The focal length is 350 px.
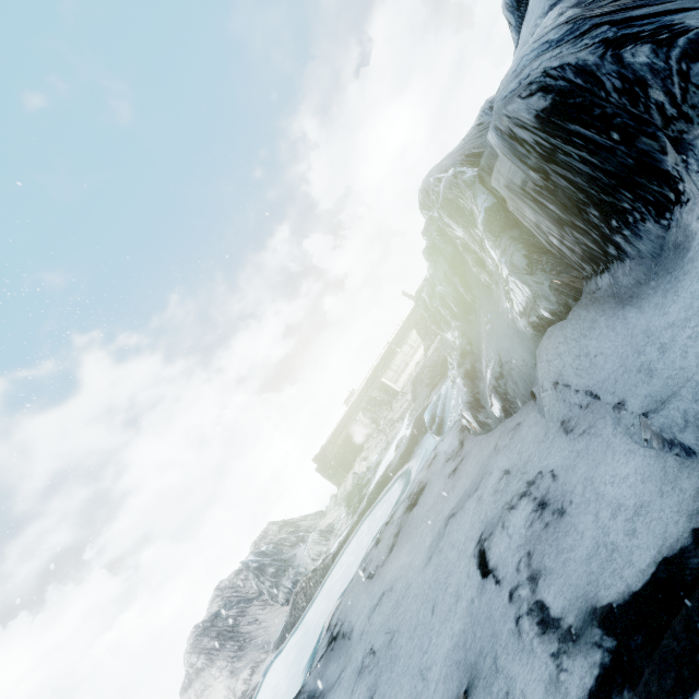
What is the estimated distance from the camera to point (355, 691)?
6.19m

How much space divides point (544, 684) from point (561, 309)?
4947 millimetres

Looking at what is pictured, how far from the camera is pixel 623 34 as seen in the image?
139 inches

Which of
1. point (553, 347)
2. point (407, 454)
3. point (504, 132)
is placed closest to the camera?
point (504, 132)

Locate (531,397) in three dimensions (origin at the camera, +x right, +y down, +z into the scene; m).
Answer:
(3.53, 0.92, 6.78)

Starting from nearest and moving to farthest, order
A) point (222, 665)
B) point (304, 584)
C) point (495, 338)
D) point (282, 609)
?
1. point (495, 338)
2. point (304, 584)
3. point (222, 665)
4. point (282, 609)

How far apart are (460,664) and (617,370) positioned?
399 cm

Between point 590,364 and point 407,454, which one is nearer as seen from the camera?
point 590,364

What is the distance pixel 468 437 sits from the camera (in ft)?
30.4

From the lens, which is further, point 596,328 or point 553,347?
point 553,347

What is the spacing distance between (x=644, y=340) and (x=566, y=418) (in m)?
1.60

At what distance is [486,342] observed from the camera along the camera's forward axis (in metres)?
8.06

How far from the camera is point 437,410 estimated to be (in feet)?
44.5

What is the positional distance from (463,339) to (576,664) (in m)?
7.00

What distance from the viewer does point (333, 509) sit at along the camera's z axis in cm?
3491

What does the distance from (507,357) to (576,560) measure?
4505mm

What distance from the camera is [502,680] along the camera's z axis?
3.14 meters

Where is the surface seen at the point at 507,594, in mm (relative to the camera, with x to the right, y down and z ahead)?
(1743, 2708, 3859)

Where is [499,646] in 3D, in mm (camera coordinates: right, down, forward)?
(1496, 2955, 3482)

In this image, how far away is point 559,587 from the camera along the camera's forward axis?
10.6 feet

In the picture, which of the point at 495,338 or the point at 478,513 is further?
the point at 495,338

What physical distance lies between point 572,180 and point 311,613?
20.9 meters

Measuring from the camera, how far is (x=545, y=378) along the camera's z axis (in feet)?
19.8
